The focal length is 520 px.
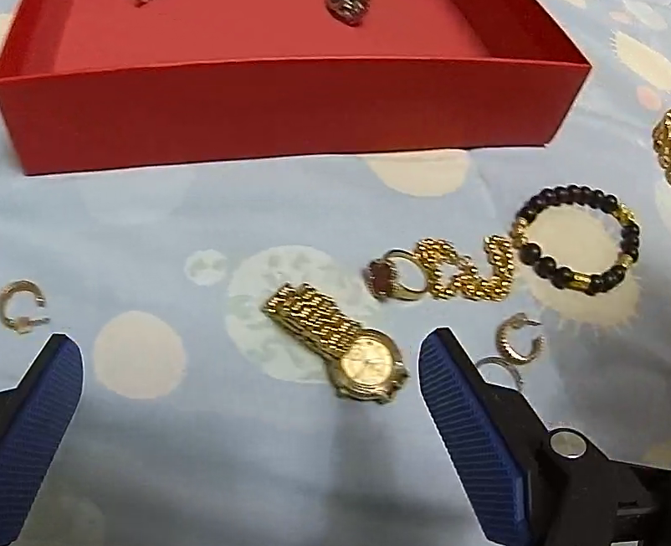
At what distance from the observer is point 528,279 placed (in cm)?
19.3

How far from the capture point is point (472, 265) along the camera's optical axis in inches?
7.53

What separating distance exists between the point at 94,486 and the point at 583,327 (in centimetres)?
17.7

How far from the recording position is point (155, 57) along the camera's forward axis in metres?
0.22

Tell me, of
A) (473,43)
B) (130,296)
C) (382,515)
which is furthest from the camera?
(473,43)

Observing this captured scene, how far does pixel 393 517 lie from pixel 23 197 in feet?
0.56

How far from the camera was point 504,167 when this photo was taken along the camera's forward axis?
223 mm

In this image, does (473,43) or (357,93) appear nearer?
(357,93)

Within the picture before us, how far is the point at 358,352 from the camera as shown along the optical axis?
16.1 centimetres

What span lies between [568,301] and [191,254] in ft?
0.47

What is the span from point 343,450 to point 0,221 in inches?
5.75

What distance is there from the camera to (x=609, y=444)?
0.529ft

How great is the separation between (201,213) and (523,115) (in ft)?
0.47

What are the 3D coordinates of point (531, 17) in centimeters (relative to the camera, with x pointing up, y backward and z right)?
(12.3, -22.5, 10.4)

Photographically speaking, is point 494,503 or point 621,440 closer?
point 494,503

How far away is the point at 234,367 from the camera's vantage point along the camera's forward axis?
0.16 m

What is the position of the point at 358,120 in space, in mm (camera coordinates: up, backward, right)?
(58, -192, 10)

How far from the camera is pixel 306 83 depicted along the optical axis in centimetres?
17.0

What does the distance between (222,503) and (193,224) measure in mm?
97

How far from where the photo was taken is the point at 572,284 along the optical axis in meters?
0.19

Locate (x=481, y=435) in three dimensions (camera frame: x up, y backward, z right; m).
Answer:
(-0.029, -0.088, 0.027)

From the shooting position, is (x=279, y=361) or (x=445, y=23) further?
(x=445, y=23)

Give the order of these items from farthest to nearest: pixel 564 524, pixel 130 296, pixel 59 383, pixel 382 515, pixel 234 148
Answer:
pixel 234 148 → pixel 130 296 → pixel 382 515 → pixel 59 383 → pixel 564 524
